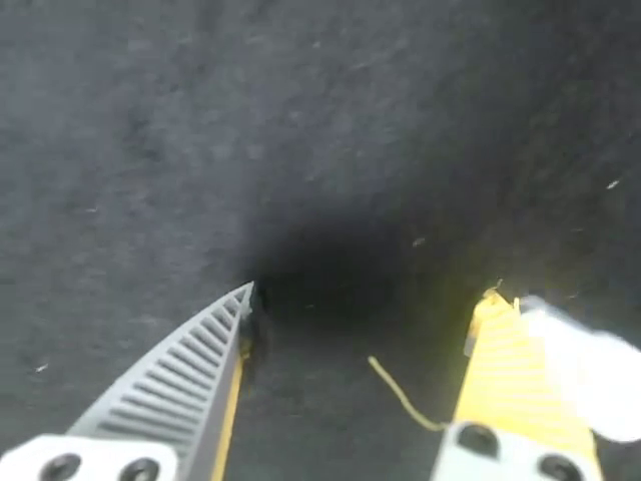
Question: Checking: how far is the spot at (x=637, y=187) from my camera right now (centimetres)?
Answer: The spot at (x=637, y=187) sits about 12.5 cm away.

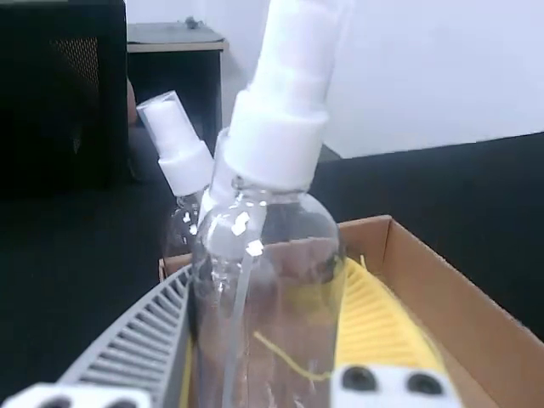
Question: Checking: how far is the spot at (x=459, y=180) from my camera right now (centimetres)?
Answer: The spot at (x=459, y=180) sits about 47.1 cm away.

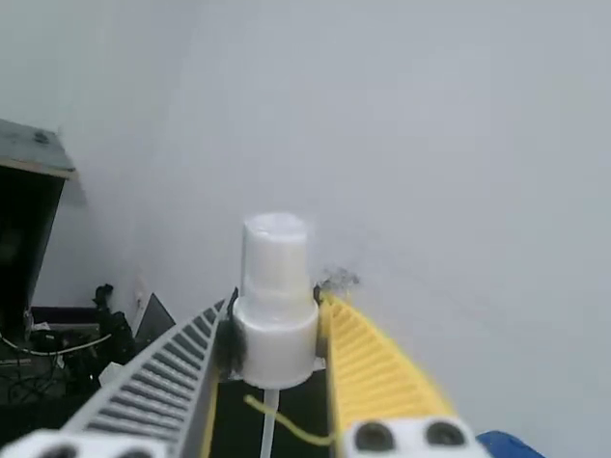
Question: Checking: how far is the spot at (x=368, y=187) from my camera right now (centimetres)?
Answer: The spot at (x=368, y=187) sits about 49.8 cm away.

